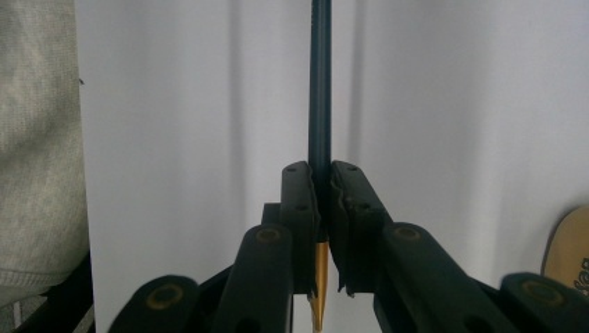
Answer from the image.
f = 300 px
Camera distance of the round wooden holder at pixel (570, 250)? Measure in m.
That's 0.18m.
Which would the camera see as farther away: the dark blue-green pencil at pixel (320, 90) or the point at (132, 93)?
The point at (132, 93) is the farther one.
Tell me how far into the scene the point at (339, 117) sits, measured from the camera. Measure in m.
0.19m or so.
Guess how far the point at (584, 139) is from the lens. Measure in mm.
Roughly 191mm.
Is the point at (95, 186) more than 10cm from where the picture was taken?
Yes
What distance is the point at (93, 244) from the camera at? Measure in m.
Approximately 0.20m.
